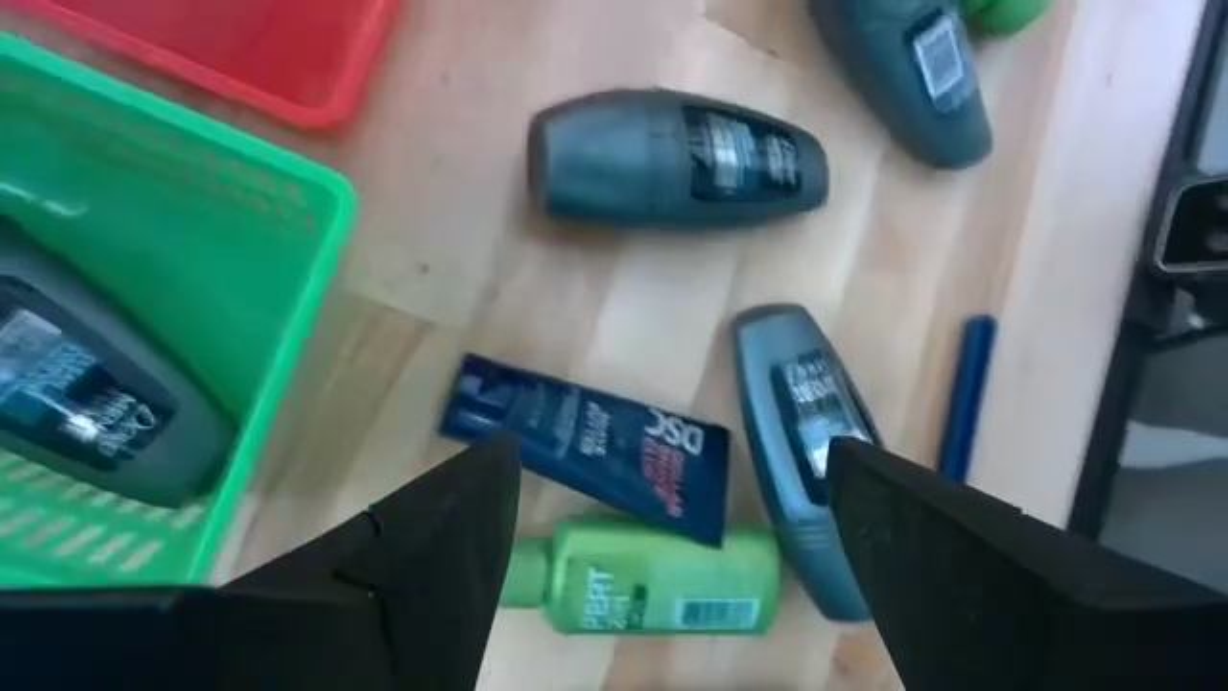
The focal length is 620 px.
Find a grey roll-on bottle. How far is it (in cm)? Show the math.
Position in the image: (649, 156)
Opposite edges: (678, 93), (678, 225)
Span in the image = 225 − 93 = 132 px
Physical span ≈ 4.2 cm
Depth = focal length × physical span / span in the image = 620 × 4.2 / 132 = 19.7 cm
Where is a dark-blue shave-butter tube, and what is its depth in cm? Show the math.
Position in the image: (634, 453)
Opposite edges: (450, 397), (725, 489)
Span in the image = √((725 − 450)² + (489 − 397)²) = 290 px
Physical span ≈ 10.1 cm
Depth = focal length × physical span / span in the image = 620 × 10.1 / 290 = 21.6 cm
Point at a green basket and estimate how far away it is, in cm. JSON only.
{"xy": [198, 221], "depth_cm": 19.1}
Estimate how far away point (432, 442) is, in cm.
21.0
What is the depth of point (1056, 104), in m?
0.27
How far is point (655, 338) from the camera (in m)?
0.23
